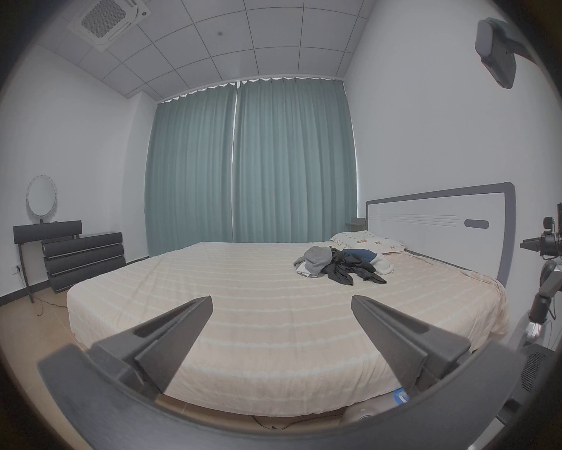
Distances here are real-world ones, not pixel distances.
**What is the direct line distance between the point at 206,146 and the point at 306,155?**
~144 centimeters

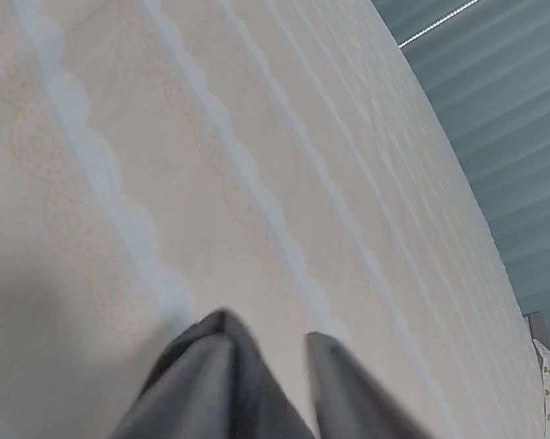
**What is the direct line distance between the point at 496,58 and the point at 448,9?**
~25 centimeters

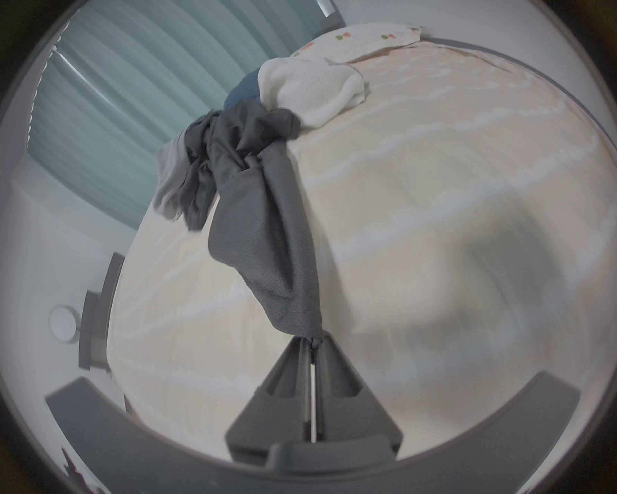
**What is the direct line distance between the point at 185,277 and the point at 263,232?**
~17 centimeters

